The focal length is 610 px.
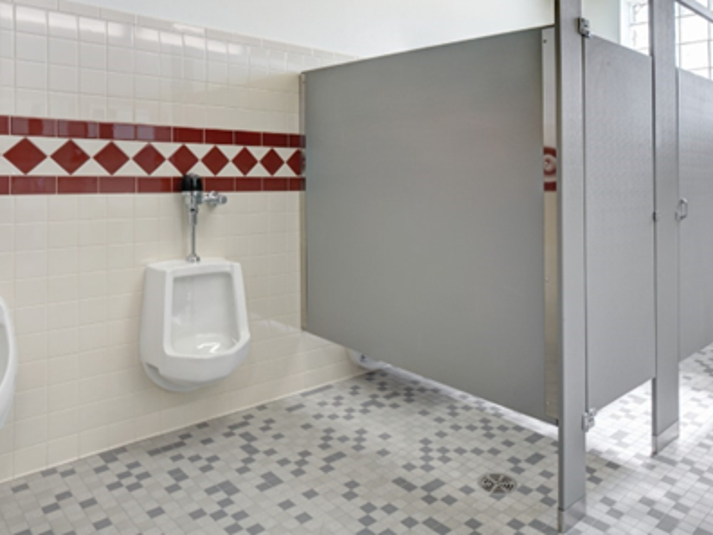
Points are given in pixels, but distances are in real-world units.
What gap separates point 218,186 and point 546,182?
147 centimetres

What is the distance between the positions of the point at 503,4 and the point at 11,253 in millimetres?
3086

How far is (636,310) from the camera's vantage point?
2091 mm

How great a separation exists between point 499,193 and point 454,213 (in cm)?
23

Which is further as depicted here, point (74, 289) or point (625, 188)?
point (74, 289)

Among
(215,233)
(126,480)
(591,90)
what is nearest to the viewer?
(591,90)

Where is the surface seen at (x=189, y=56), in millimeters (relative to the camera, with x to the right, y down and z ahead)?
(-679, -864, 2552)

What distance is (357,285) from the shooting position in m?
2.65

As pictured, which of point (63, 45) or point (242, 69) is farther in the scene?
point (242, 69)

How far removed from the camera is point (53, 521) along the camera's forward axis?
1969mm

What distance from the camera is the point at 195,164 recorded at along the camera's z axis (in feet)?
8.52

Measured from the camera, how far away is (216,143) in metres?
2.65

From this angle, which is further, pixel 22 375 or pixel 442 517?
pixel 22 375

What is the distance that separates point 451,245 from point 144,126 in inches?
51.0

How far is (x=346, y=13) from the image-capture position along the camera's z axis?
3.06 metres

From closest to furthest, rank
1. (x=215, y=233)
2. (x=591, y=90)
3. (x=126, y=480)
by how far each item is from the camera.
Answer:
(x=591, y=90)
(x=126, y=480)
(x=215, y=233)

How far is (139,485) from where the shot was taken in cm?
218

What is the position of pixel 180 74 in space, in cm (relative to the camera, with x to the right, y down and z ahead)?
(-71, -78, 253)

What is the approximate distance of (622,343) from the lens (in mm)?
2027

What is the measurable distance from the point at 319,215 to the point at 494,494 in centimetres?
145

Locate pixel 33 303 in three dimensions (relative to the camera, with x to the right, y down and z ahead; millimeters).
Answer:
(-1160, 130, 2279)

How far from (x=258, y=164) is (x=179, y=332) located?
2.68 ft

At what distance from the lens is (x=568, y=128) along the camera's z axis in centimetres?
173
